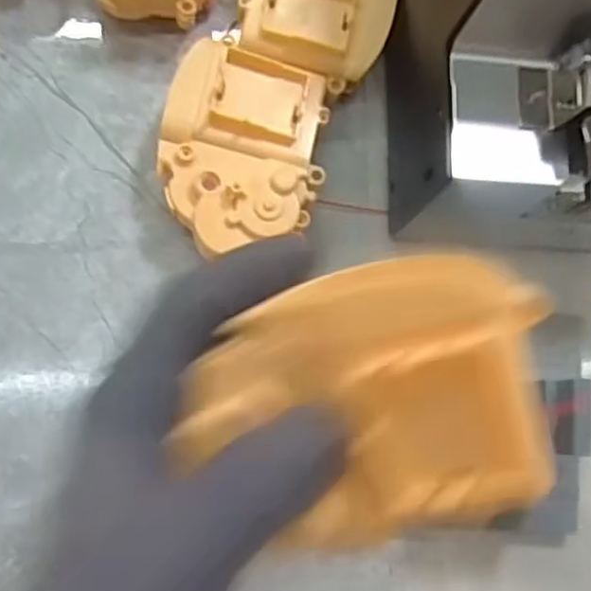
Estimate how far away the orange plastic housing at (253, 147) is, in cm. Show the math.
Endpoints: (211, 37), (211, 255)
True size ≈ 10.2 cm
Size in pixels = 255 - 37 = 218 px
Focal length ≈ 660 px
Distance from the camera = focal length × true size / size in pixels = 660 × 10.2 / 218 = 30.9 cm
